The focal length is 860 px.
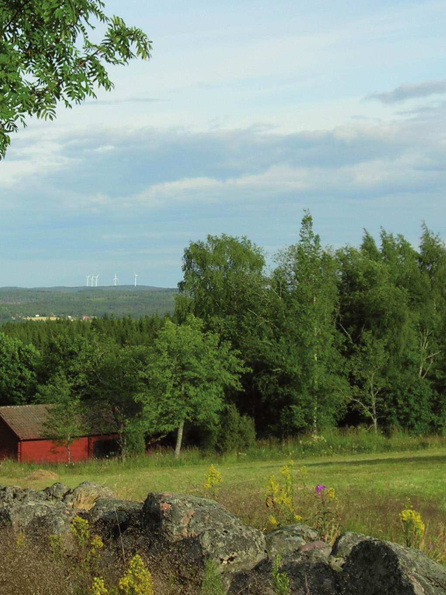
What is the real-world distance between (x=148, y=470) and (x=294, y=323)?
20191mm

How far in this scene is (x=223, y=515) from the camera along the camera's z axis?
26.3ft

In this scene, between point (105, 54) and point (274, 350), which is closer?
point (105, 54)

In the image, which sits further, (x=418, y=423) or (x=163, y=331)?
(x=418, y=423)

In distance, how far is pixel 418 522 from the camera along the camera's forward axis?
7240 mm

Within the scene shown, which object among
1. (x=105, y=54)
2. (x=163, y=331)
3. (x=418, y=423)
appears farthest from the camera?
(x=418, y=423)

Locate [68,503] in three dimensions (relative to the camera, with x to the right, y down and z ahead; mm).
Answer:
(-2052, 2703, 11590)

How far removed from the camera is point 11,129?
9150mm

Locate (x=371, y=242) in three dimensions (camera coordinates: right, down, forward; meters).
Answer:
(12.31, -4.64, 71.56)

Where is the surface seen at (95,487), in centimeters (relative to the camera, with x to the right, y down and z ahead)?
(-209, 309, 1436)

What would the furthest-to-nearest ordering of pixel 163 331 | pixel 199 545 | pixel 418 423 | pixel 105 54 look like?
pixel 418 423 > pixel 163 331 > pixel 105 54 > pixel 199 545

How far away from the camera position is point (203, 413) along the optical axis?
48581 mm

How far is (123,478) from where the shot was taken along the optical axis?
31019 mm

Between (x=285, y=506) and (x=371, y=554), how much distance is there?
2.85 m

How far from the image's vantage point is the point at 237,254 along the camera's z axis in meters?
59.2

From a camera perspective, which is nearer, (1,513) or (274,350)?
(1,513)

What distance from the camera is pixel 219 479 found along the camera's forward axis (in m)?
8.76

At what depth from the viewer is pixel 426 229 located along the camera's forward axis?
7786 cm

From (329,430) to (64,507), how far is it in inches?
1536

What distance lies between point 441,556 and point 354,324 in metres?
52.7

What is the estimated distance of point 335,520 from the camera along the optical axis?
9.15 m

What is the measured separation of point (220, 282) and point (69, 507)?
48.8 metres

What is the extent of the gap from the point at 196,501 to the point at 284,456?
31.8 m
